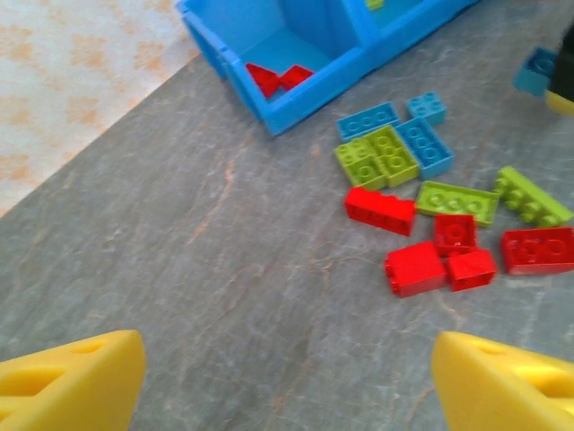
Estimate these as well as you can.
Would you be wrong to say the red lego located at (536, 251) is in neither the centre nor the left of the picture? no
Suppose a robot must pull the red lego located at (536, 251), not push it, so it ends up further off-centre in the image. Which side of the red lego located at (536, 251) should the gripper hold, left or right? right
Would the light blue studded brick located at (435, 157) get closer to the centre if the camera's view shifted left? no
